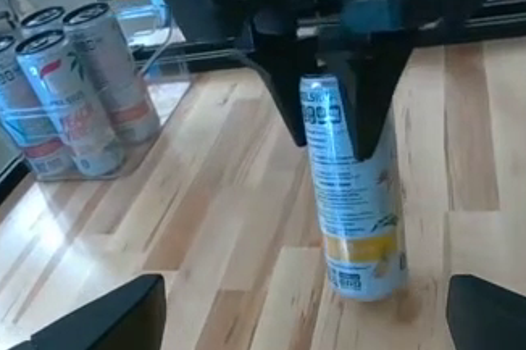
1. How far should the jaws open to grab the soda can at (49,62)? Reply in plain English.
Side to side, the width of the soda can at (49,62) is about 51mm.
2. The soda can at (49,62) — real length? Reply in plain English.
The overall length of the soda can at (49,62) works out to 163mm.
